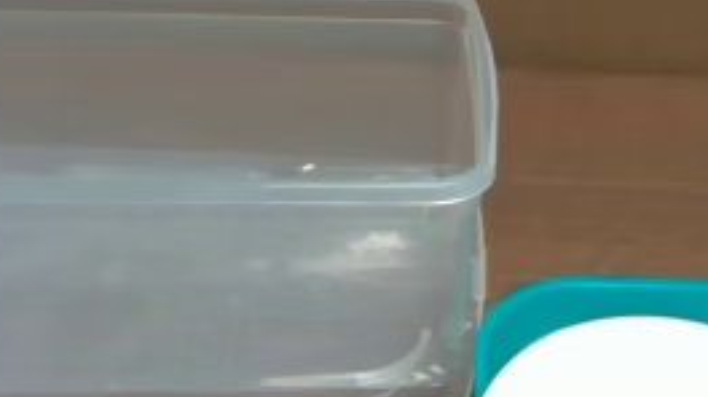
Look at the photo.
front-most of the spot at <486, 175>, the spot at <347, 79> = The spot at <486, 175>
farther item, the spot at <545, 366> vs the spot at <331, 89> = The spot at <331, 89>
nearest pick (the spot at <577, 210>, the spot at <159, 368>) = The spot at <159, 368>
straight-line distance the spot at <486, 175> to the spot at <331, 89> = 0.19 m
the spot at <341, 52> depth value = 0.43 m
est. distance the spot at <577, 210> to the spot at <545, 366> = 0.18 m
